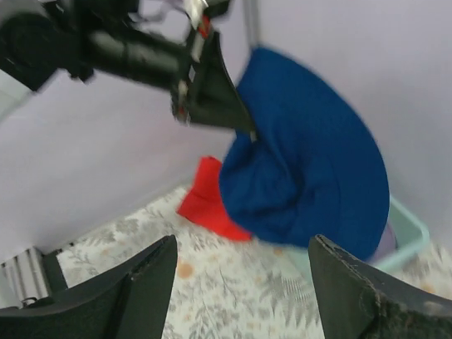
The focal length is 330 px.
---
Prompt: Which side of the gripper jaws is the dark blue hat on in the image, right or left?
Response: Right

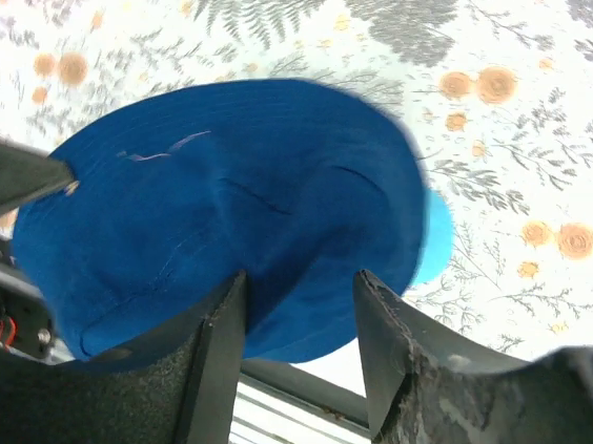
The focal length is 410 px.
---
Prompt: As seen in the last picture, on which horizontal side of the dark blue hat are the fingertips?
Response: Right

